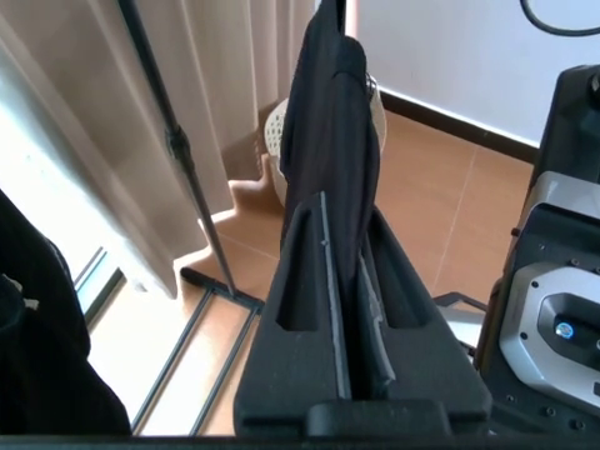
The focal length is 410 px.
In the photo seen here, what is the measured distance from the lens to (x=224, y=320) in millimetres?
1297

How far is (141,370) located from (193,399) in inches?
7.36

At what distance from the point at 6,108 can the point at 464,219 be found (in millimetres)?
1405

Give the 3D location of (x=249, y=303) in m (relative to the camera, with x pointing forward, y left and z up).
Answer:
(1.315, 0.166, -0.255)

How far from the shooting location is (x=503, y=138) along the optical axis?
5.186ft

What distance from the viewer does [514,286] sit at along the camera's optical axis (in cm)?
44.7

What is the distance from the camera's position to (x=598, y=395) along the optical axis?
0.374 m

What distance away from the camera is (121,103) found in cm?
75.7

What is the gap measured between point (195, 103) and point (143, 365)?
0.802 m

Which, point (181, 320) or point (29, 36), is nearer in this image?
point (29, 36)

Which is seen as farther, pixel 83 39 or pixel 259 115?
pixel 259 115

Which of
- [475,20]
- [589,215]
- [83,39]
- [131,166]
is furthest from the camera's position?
[475,20]

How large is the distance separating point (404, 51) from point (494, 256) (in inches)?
32.42

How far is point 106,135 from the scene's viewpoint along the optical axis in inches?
30.41

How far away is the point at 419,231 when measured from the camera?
4.858 ft

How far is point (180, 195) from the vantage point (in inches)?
43.28

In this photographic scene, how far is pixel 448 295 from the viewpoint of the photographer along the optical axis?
1132mm

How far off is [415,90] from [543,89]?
45.2 centimetres

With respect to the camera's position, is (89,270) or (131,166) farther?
(89,270)

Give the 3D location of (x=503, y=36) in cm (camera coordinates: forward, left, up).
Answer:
(128.1, -65.6, 60.9)

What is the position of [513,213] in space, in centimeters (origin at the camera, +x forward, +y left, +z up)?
(150.9, -80.8, 4.5)

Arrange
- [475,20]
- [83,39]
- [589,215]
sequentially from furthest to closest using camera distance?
[475,20] > [83,39] > [589,215]

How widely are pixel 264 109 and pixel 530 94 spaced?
93.4 centimetres
